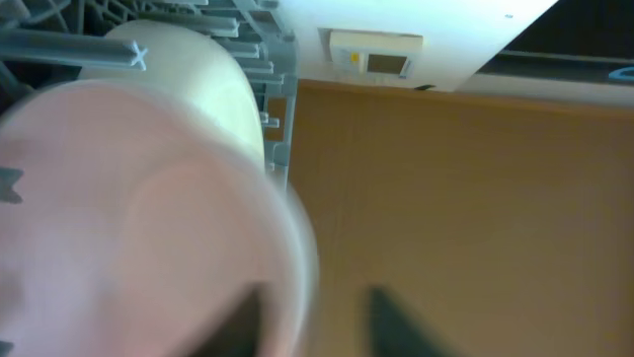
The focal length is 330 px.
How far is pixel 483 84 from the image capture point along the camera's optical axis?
2.119 feet

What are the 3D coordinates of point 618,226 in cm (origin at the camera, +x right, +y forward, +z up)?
(57.8, 62.9, -9.2)

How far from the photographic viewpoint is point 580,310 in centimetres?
63.1

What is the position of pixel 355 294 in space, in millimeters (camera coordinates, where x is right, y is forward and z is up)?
(79, 671, -237)

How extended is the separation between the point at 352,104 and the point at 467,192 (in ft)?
0.949

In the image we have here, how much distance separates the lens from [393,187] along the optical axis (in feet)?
2.197

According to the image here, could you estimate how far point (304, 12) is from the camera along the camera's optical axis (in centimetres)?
39.2

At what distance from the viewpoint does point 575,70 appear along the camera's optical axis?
61.3 centimetres

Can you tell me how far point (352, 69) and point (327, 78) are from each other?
0.126 metres

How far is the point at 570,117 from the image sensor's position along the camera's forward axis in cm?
64.3

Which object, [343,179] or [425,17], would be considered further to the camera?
[343,179]

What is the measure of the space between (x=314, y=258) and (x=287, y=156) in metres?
0.298

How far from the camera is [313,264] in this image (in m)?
0.681

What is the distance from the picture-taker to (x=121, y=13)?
22.5cm

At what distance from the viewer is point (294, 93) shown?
450 millimetres

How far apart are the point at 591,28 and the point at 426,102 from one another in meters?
0.270

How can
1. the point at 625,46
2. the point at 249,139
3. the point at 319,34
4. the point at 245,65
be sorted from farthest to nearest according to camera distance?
1. the point at 625,46
2. the point at 319,34
3. the point at 245,65
4. the point at 249,139

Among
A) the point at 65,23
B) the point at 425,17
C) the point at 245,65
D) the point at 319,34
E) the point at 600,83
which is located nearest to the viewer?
the point at 65,23

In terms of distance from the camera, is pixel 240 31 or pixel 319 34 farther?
pixel 319 34

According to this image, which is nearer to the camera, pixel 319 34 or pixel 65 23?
pixel 65 23

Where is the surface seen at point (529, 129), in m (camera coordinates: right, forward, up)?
(0.420, 0.649, 0.097)

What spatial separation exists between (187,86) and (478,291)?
0.668 meters

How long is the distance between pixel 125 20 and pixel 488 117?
2.108 feet
